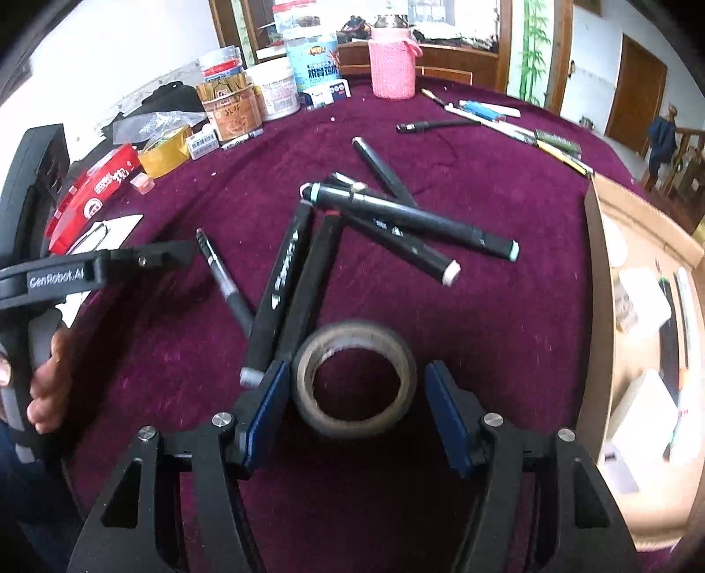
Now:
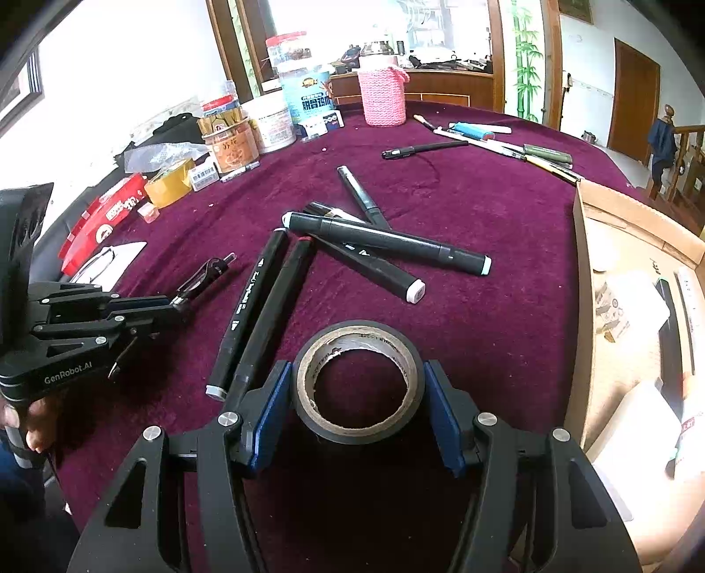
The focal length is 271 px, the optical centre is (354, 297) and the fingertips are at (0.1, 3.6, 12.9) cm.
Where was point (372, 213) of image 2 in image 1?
[399, 190]
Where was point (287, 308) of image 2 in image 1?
[322, 285]
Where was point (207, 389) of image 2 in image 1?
[241, 372]
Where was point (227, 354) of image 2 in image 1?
[267, 332]
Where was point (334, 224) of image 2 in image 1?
[366, 200]
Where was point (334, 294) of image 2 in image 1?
[366, 272]
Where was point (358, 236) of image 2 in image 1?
[392, 214]
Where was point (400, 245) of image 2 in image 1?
[433, 225]
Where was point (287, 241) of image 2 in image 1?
[312, 214]
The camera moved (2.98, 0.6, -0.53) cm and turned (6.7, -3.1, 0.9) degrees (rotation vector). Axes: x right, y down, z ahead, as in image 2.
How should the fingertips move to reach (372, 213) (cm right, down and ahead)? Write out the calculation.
In image 1: (399, 190)
Lens distortion: small
Corrected for the turn = (399, 190) rotated by (-6.7, 3.1, -0.9) degrees = (411, 224)
Parallax in x = 411 - 372 = 39 px
Pixels from centre = 411 - 354 = 57 px
Depth = (focal length * move right - pixels from centre * move ahead) / parallax = (271 * 2.98 - 57 * (-0.53)) / 39 = (807.58 - (-30.21)) / 39 = 837.79 / 39 = 21.5 cm
Right of the camera ≈ 1.6 cm
Down from the camera ≈ -6.9 cm
From the fingertips = (right, down, depth) - fingertips = (1.6, -6.9, 21.5) - (0.1, 3.6, 12.9) = (1.5, -10.5, 8.6) cm
Is that point where the fingertips would close? no
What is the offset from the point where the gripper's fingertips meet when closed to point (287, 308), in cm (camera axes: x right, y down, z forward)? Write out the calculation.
In image 1: (322, 285)
Lens distortion: small
Corrected for the turn = (322, 285) rotated by (-6.7, 3.1, -0.9) degrees = (337, 317)
Parallax in x = 337 - 287 = 50 px
Pixels from centre = 337 - 354 = -17 px
Depth = (focal length * move right - pixels from centre * move ahead) / parallax = (271 * 2.98 - (-17) * (-0.53)) / 50 = (807.58 - 9.01) / 50 = 798.57 / 50 = 16.0 cm
Right of the camera = (x - centre x) * depth / focal length = (287 - 354) * 16.0 / 271 = -4.0 cm
Down from the camera = (y - centre y) * depth / focal length = (308 - 297) * 16.0 / 271 = 0.6 cm
From the fingertips = (right, down, depth) - fingertips = (-4.0, 0.6, 16.0) - (0.1, 3.6, 12.9) = (-4.1, -3.0, 3.1) cm
Is that point where the fingertips would close? no
